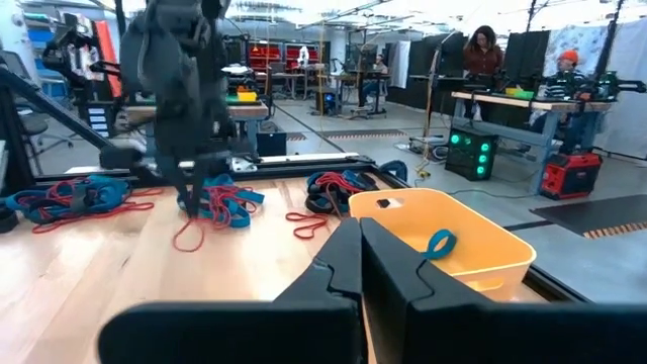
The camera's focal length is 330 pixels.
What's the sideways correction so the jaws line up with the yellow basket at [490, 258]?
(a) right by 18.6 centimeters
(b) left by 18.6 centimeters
a

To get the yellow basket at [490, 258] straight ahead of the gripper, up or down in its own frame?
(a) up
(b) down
b

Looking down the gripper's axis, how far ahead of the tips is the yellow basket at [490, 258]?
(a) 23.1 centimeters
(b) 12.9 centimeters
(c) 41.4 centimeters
a

